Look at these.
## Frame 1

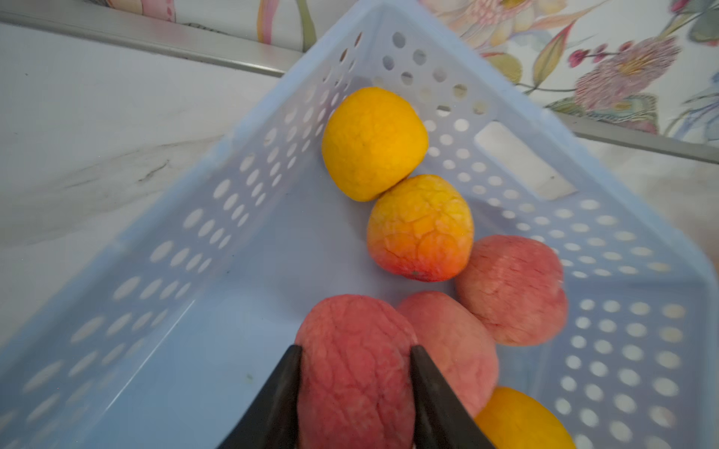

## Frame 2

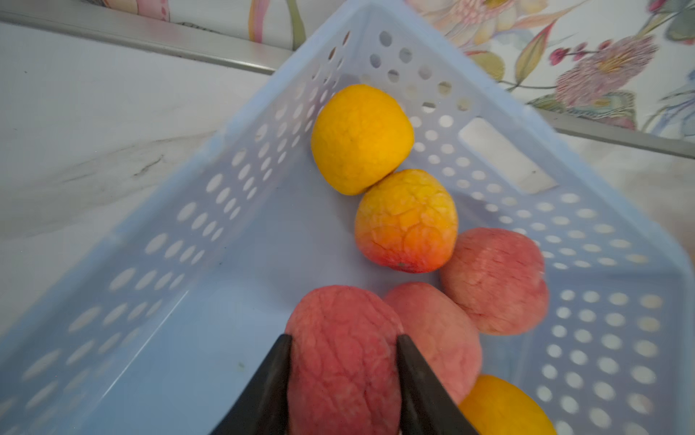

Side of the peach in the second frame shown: right.
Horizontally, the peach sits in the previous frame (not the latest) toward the right.
